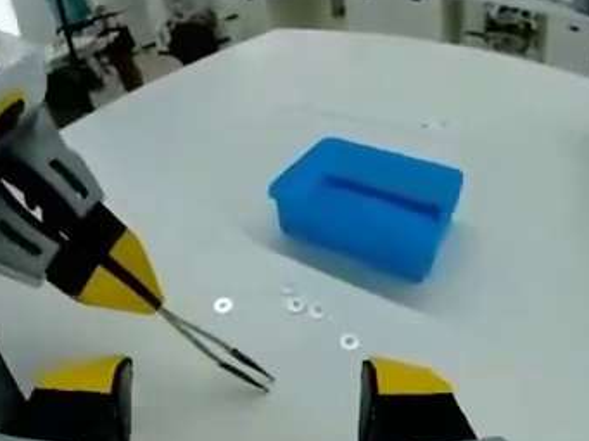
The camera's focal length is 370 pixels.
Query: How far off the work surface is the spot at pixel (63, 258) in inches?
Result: Its height is 5.6 inches.
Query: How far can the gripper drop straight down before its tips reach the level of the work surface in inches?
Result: The tips are 5.2 inches up.
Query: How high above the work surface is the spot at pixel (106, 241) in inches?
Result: It's 5.3 inches up.
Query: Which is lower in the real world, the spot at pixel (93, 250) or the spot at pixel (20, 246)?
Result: The spot at pixel (93, 250) is lower.
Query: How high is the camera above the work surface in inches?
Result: The camera is at 9.9 inches.
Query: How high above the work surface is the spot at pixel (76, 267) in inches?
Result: Its height is 5.3 inches.
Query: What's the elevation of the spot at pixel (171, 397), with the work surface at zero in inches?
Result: It's 0.0 inches up.
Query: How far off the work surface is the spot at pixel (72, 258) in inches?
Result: It's 5.5 inches up.
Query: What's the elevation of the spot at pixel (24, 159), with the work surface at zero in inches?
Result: Its height is 7.4 inches.
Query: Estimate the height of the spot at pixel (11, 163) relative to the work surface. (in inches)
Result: Its height is 7.5 inches.
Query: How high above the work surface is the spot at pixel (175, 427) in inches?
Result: It's 0.0 inches up.
